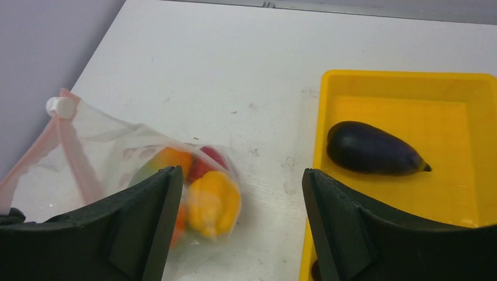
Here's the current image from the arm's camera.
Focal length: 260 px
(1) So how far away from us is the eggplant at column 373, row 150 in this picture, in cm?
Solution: 36.0cm
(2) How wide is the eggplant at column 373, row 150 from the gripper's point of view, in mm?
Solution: 64mm
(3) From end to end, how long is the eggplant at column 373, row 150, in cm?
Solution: 13.1cm
